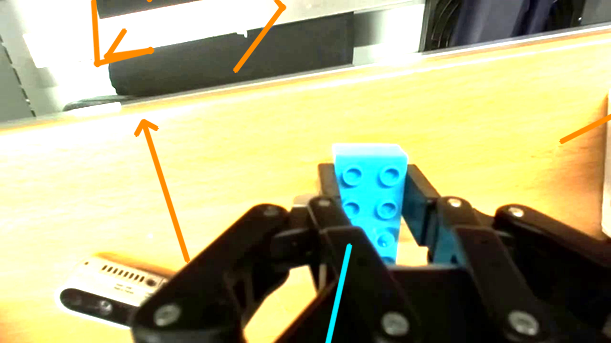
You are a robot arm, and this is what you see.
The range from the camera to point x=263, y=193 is 0.199 metres.
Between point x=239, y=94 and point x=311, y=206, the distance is 0.087 metres.
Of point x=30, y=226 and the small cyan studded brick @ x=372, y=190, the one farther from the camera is point x=30, y=226.
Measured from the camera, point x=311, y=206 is 0.125 metres away.
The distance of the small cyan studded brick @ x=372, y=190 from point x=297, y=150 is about 0.049 metres.
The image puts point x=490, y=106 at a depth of 0.177 metres.
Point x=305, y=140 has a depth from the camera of 0.186 metres.
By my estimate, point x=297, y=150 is 0.189 metres from the camera.
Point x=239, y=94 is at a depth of 0.183 metres.
